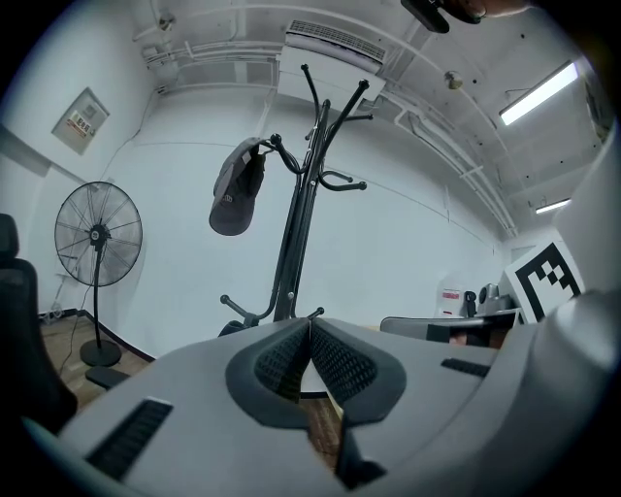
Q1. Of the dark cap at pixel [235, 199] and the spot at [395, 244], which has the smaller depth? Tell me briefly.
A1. Should be the dark cap at pixel [235, 199].

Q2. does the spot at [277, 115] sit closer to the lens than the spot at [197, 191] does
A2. nope

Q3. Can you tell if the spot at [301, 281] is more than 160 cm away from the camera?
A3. nope

